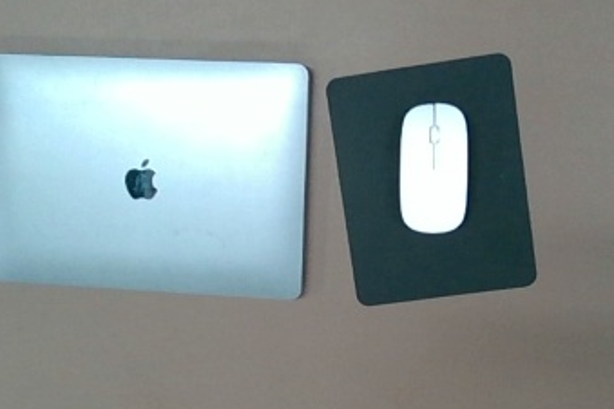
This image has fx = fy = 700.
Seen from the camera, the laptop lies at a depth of 25 inches.
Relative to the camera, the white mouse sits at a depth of 24 inches.
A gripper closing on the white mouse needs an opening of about 2 inches.
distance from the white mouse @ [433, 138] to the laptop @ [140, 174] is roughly 11 inches
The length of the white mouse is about 4 inches.
